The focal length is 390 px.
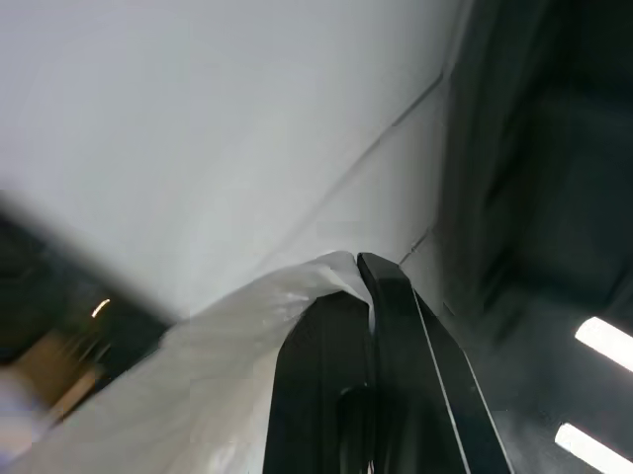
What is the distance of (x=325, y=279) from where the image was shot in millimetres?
88

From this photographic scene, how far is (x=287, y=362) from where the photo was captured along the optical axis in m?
0.070

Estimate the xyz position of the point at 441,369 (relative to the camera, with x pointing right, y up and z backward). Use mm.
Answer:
(21, -22, -65)

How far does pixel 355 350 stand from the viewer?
0.227 feet

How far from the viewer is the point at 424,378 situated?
0.064 m

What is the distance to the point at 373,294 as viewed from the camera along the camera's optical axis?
0.081m

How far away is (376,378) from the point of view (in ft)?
0.213

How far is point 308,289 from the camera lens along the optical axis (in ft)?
0.291

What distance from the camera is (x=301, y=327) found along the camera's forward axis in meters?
0.077

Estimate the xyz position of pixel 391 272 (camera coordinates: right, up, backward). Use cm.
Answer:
(1.6, -0.7, -8.7)

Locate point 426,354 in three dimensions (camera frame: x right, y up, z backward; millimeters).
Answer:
(19, -20, -67)

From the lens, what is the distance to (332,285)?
0.086 metres
